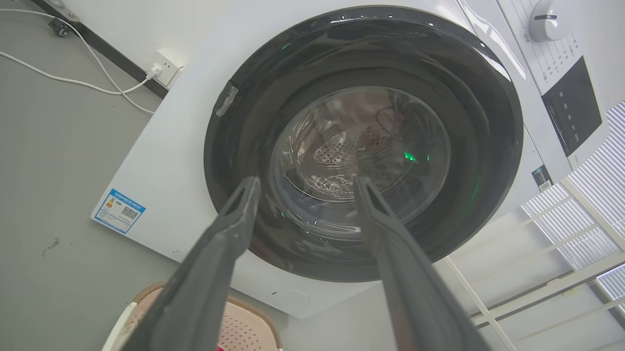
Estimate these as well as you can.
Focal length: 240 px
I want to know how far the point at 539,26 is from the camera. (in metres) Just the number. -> 0.327
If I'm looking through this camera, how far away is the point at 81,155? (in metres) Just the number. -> 0.591
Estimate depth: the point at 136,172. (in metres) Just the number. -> 0.426
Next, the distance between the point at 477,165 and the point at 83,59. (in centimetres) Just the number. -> 120.2
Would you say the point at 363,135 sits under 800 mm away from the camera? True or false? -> true
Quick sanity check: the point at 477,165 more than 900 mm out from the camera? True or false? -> false
